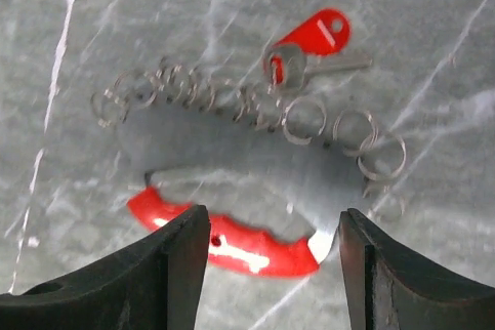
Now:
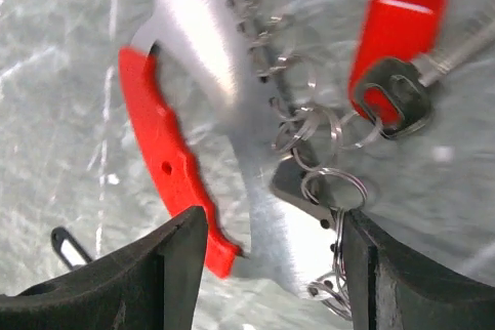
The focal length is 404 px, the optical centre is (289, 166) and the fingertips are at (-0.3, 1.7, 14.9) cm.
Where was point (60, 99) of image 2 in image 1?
out of view
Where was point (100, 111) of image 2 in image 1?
[27, 184]
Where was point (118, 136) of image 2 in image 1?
[43, 205]
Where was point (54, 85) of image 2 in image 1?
out of view
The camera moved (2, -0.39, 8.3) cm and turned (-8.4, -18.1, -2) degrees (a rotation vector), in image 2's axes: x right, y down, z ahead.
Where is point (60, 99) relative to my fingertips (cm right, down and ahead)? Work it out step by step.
Match in image 1: out of view, so can't triangulate
Depth by eye ≈ 23.2 cm
Right of the camera ≈ -13.3 cm
Down from the camera ≈ -3.8 cm
Offset = (right, down, depth) − fingertips = (-13.3, -3.8, 23.2) − (-0.3, 1.7, 14.9) = (-13.0, -5.5, 8.3) cm
Between the fingers? no
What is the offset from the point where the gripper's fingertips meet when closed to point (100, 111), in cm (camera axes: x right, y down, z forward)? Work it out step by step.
Match in image 1: (27, 184)
Lens distortion: small
With the camera's turn undone = (27, 184) rotated by (8.4, 18.1, 2) degrees = (182, 120)
Shift in x = 182 − 100 = 82 px
Pixels from centre = 182 − 289 = -107 px
Depth = (focal length × move right − pixels from centre × move ahead) ÷ shift = (404 × 2 − (-107) × 8.3) ÷ 82 = (808 − (-888.1)) ÷ 82 = 1696.1 ÷ 82 = 20.7 cm
Right of the camera = (x − centre x) × depth ÷ focal length = (100 − 289) × 20.7 ÷ 404 = -9.7 cm
Down from the camera = (y − centre y) × depth ÷ focal length = (111 − 166) × 20.7 ÷ 404 = -2.8 cm
Offset = (right, down, depth) − fingertips = (-9.7, -2.8, 20.7) − (-0.3, 1.7, 14.9) = (-9.4, -4.5, 5.8) cm
Between the fingers? no
